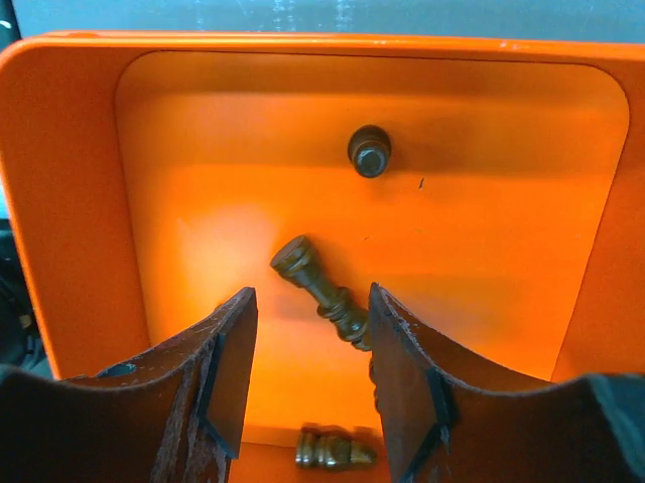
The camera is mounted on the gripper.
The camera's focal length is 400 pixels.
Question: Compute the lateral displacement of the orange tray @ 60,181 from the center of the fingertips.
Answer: Roughly 7.9 cm left for the orange tray @ 60,181.

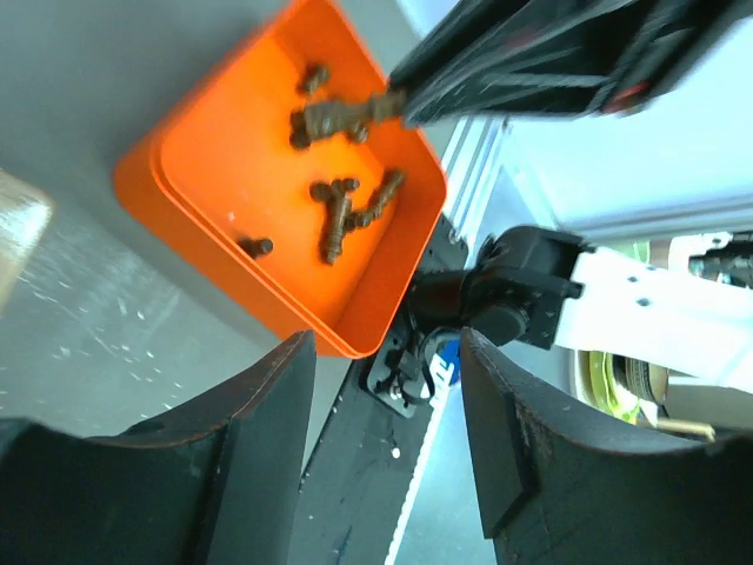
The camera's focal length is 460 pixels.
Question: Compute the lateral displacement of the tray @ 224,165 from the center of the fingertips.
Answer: Roughly 10.6 cm left for the tray @ 224,165.

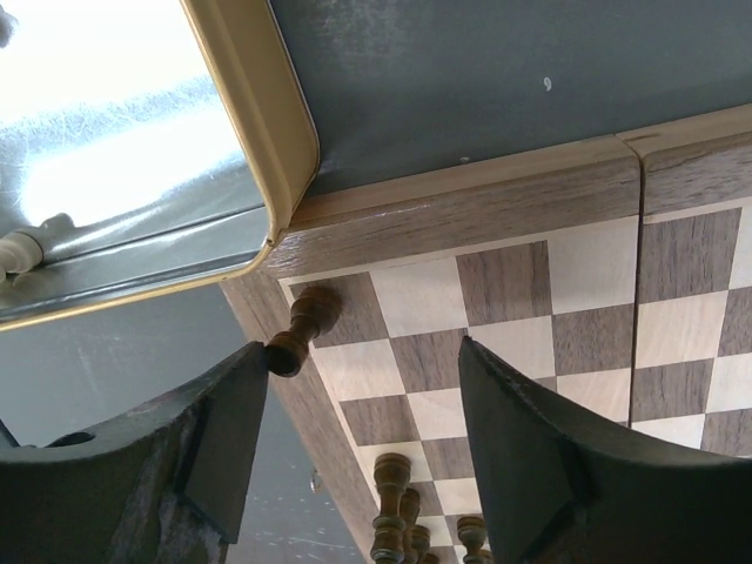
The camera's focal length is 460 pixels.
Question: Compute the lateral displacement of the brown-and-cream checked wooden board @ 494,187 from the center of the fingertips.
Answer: Roughly 4.0 cm right for the brown-and-cream checked wooden board @ 494,187.

